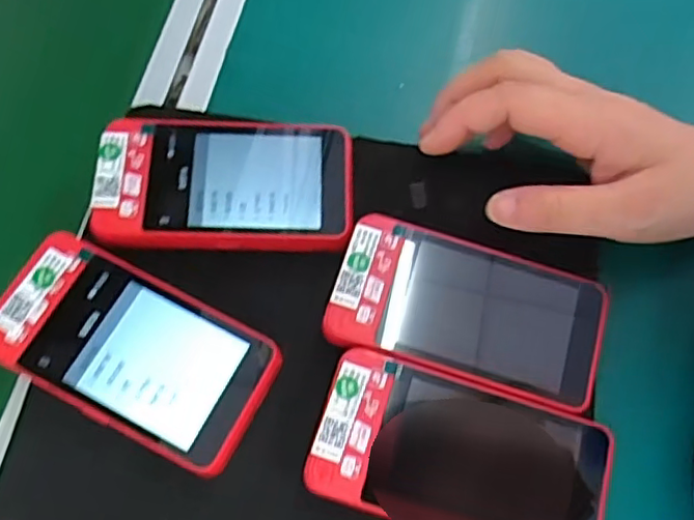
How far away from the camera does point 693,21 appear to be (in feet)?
1.733

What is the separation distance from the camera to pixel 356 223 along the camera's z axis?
0.299 meters

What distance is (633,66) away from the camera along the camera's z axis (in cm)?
56.5

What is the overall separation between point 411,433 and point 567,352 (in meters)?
0.096

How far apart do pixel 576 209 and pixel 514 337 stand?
0.216 ft

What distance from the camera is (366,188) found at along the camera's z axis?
325mm

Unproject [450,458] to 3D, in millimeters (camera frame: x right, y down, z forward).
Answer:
(55, 105, 341)

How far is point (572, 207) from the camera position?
0.905ft

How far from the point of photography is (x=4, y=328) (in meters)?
0.272

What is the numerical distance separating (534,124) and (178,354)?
0.599 ft

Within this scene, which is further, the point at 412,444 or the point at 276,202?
the point at 412,444

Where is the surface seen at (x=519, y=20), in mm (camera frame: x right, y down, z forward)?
(141, -197, 528)

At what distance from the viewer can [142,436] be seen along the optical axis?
0.262 metres

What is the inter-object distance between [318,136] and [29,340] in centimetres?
16.0

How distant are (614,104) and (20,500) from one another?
300 mm

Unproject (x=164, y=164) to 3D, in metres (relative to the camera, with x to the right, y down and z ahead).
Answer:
(-0.087, -0.046, 0.306)

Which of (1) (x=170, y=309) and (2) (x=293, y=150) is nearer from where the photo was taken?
(1) (x=170, y=309)

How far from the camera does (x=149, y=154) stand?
0.305 m

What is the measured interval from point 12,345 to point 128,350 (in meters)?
0.047

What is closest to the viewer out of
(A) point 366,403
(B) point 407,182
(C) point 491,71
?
(A) point 366,403

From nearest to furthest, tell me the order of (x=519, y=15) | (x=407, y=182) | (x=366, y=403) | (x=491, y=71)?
1. (x=366, y=403)
2. (x=491, y=71)
3. (x=407, y=182)
4. (x=519, y=15)

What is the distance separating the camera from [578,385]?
0.293m

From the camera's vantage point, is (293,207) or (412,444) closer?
(293,207)
